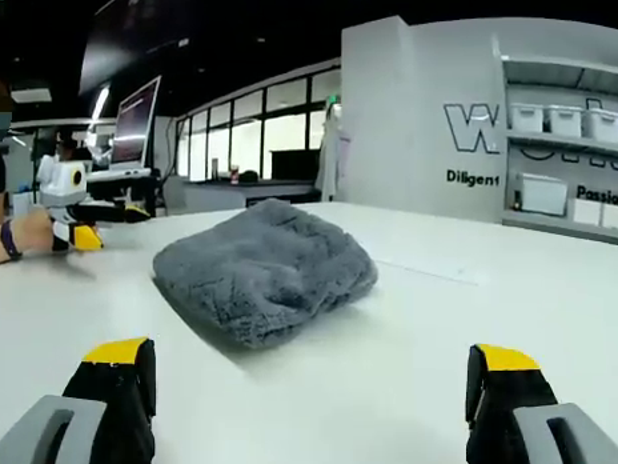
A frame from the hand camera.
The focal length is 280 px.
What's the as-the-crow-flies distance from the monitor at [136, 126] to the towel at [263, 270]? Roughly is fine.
~68 centimetres

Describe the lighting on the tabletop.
The tabletop is brightly lit and looks almost pure white in places.

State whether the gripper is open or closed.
The gripper is open, with its two fingers wide apart.

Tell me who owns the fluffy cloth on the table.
Can't tell from the photo.

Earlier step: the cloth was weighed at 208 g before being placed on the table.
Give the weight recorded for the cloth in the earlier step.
208 g

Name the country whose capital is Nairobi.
Kenya

